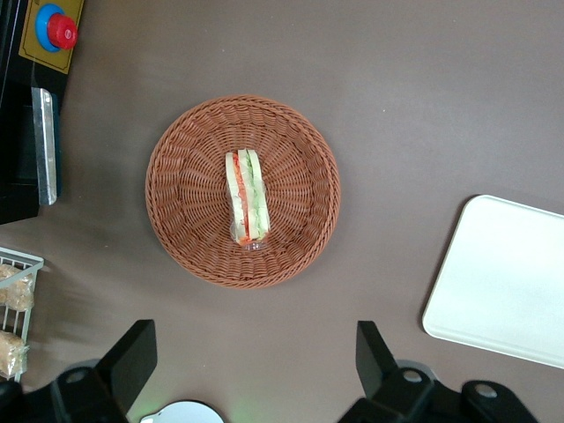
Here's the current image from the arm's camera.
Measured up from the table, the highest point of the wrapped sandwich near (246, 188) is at 8 cm.
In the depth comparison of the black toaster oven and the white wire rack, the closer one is the black toaster oven.
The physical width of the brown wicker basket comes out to 29 cm.
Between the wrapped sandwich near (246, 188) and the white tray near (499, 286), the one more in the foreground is the wrapped sandwich.
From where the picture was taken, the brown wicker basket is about 56 cm away.
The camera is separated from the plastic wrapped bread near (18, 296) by 55 cm.
